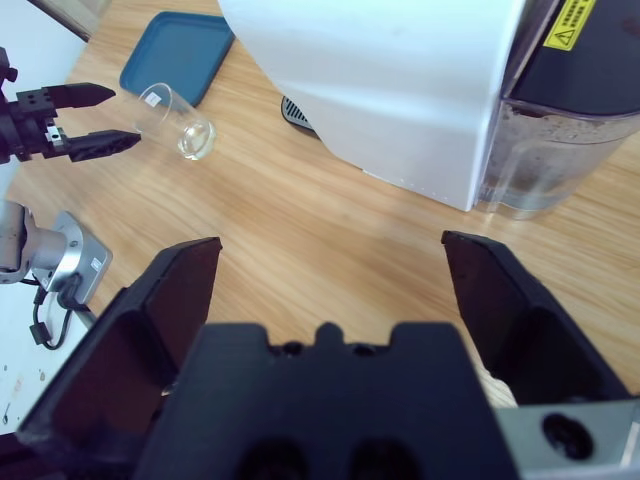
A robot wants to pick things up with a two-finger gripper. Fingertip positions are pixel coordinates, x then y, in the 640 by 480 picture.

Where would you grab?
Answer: [[159, 148], [183, 92]]

